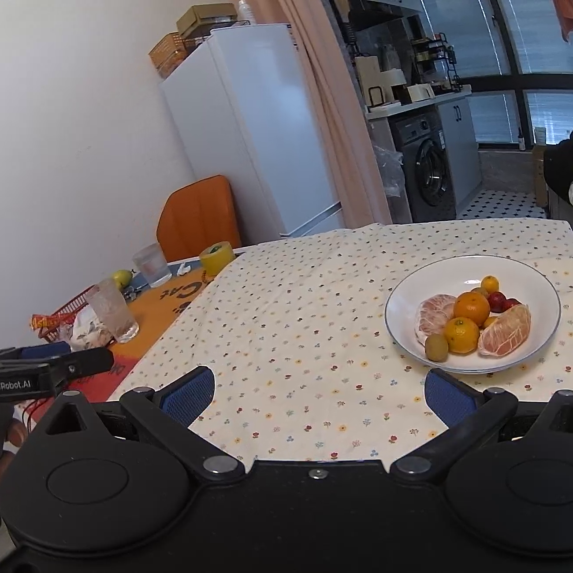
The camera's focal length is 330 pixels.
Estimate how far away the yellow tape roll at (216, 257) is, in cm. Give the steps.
True size ~ 7.7 cm
Edges: (203, 266), (232, 250)
Size in the image = sqrt((232 - 203)**2 + (266 - 250)**2) = 33 px
Distance = focal length * true size / size in the image = 330 * 7.7 / 33 = 77.0 cm
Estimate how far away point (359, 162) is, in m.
1.341
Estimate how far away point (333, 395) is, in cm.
34.2
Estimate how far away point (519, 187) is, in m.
2.301
